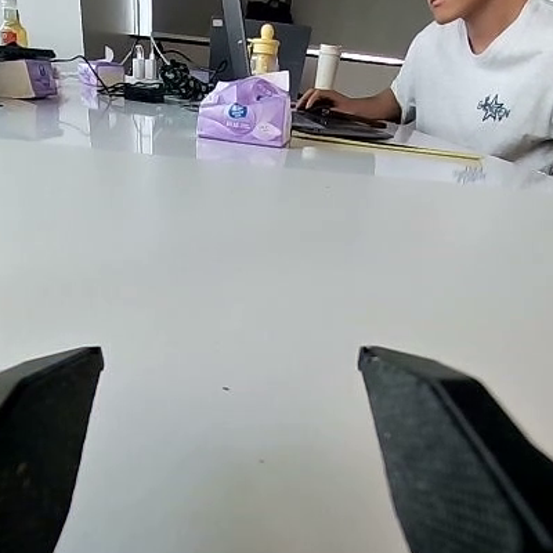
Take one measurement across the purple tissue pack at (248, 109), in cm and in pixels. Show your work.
Physical size ~ 11.4 cm
Edge pixels: (202, 103), (290, 115)
Size in pixels = sqrt((290 - 202)**2 + (115 - 103)**2) = 89 px
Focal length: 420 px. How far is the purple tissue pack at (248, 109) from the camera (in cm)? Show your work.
Distance = focal length * physical size / size in pixels = 420 * 11.4 / 89 = 53.8 cm
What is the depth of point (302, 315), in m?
0.17
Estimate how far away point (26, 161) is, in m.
0.33
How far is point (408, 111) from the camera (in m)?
1.02
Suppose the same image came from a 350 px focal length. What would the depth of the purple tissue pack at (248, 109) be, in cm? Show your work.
Distance = focal length * physical size / size in pixels = 350 * 11.4 / 89 = 44.8 cm
